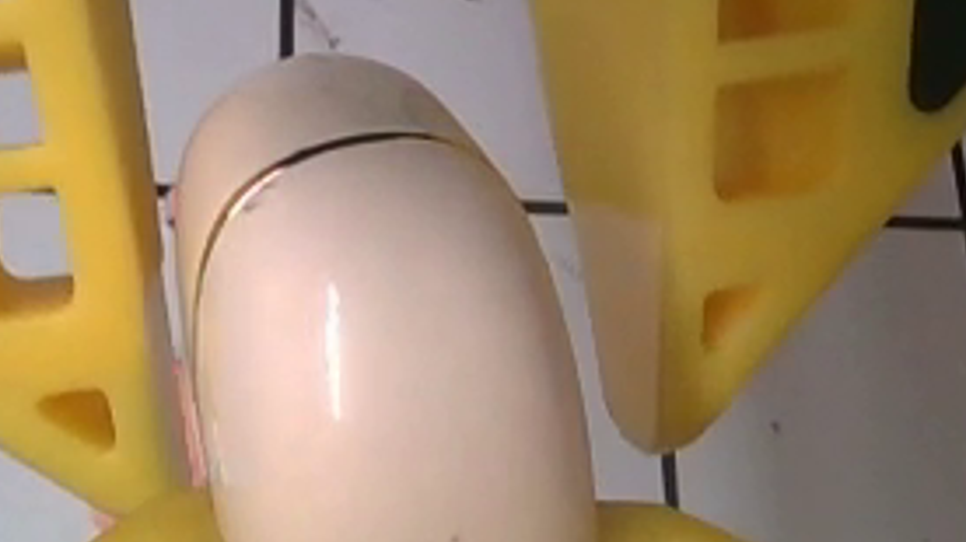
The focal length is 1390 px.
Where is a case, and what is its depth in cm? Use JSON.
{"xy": [390, 522], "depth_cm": 7.5}
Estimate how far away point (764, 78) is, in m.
0.102
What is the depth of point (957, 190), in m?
0.404
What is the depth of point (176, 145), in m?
0.357
